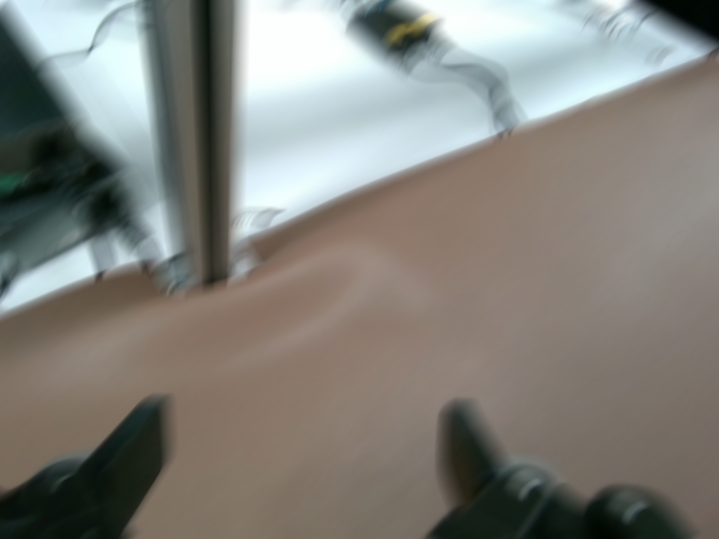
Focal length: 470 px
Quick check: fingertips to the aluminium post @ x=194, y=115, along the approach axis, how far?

About 0.118 m

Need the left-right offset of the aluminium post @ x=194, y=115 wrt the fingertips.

Left by 0.071 m

